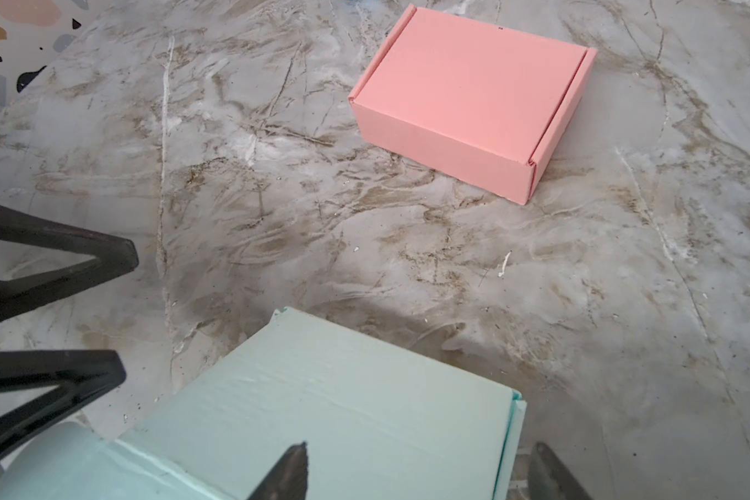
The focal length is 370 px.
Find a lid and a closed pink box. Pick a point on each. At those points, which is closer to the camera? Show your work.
Lid: at (333, 429), depth ~ 15.8 cm
Closed pink box: at (469, 97), depth ~ 26.3 cm
Depths: 15.8 < 26.3
Answer: lid
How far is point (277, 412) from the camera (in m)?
0.163
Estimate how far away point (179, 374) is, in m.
0.274
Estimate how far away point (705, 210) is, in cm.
24.3
